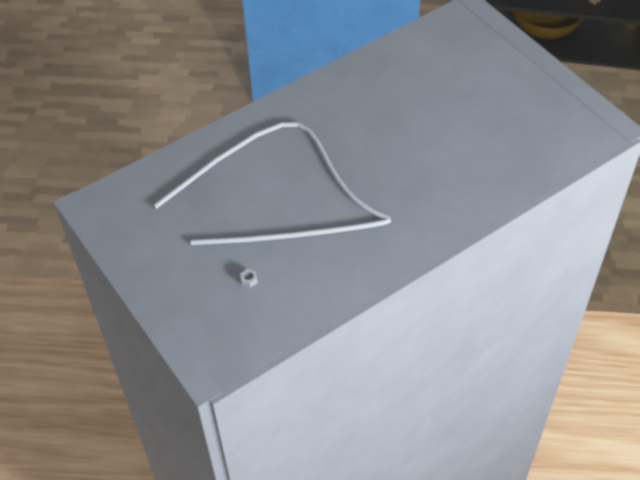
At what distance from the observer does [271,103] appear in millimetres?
731

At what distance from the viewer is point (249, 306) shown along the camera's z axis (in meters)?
0.63

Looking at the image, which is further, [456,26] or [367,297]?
[456,26]

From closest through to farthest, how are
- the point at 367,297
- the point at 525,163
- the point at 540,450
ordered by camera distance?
the point at 367,297 → the point at 525,163 → the point at 540,450

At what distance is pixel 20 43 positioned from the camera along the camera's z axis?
2.72m

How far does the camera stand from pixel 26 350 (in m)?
1.34

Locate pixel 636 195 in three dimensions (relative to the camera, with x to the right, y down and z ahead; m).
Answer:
(0.736, -0.103, 2.364)

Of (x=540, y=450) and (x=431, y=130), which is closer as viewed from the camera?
(x=431, y=130)

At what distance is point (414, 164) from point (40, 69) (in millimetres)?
2154

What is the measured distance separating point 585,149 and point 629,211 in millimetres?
1721

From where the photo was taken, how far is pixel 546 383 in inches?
37.61

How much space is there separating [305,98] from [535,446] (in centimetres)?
53.7

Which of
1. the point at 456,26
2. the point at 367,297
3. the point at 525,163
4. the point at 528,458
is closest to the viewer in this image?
the point at 367,297

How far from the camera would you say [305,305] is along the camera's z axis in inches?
24.68

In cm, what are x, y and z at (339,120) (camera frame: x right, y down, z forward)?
(1.4, -8.5, 72.0)

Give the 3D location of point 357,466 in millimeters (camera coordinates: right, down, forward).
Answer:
(30, 178, 801)

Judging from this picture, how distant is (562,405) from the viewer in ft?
4.18

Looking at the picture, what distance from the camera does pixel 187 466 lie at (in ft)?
2.50

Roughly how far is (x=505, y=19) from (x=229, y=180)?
257 mm

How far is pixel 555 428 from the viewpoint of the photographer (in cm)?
125.5

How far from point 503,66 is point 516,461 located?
1.637 feet

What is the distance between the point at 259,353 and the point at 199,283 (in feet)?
0.21
